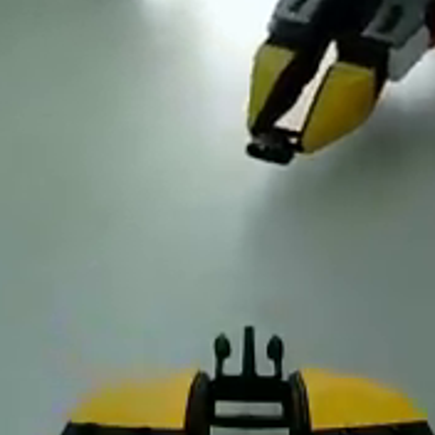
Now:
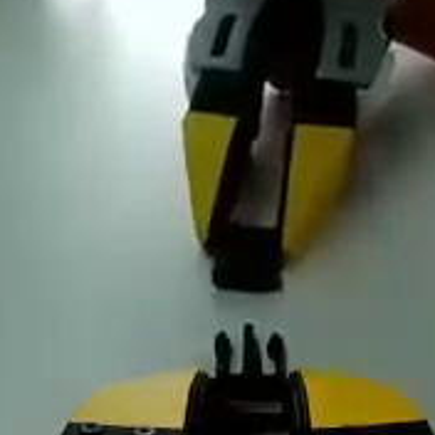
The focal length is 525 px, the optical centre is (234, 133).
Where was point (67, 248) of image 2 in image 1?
[186, 210]
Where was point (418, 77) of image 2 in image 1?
out of view
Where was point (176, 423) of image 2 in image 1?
on the gripper
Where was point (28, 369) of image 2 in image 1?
[158, 295]
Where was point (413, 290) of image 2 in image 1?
out of view
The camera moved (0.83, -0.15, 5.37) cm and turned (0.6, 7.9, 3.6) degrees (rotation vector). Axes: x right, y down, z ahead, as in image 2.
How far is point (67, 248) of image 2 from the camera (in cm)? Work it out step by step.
In image 1: (186, 210)
Lens distortion: too large to triangulate
Depth ~ 18.2 cm
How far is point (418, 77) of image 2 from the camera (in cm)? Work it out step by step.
In image 1: out of view, so can't triangulate
Depth ~ 34.8 cm
